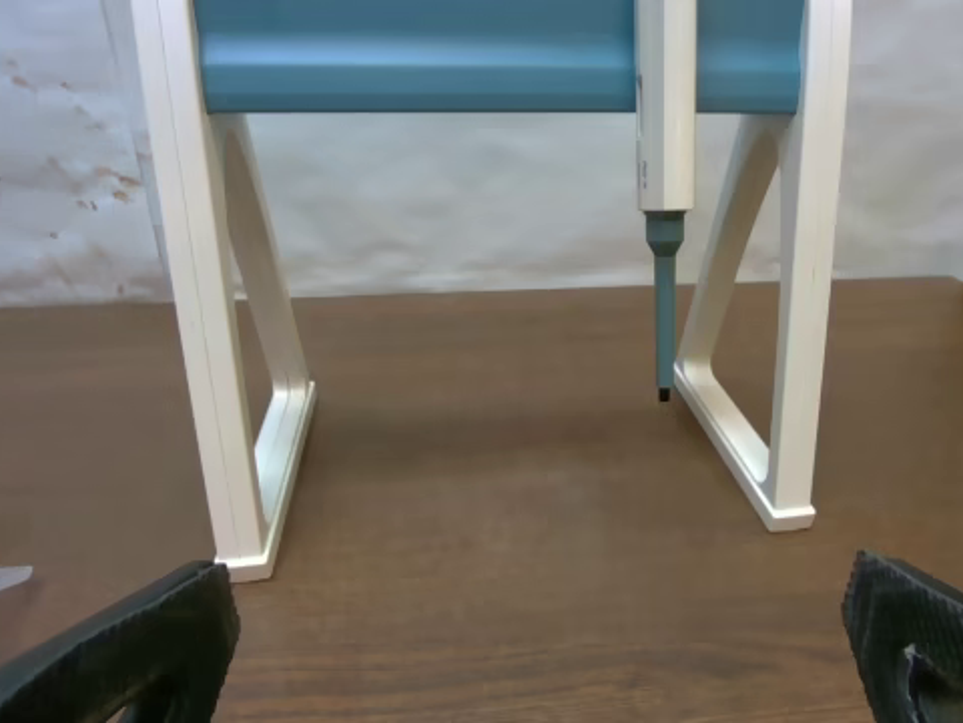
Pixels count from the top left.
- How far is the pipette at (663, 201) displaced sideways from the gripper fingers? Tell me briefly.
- Roughly 0.046 m right for the pipette at (663, 201).
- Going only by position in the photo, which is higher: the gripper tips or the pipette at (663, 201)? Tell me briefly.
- In the photo, the pipette at (663, 201) appears higher than the gripper tips.
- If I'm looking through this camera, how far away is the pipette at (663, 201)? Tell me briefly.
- About 0.276 m from the camera.
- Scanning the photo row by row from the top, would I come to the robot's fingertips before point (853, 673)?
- Yes.
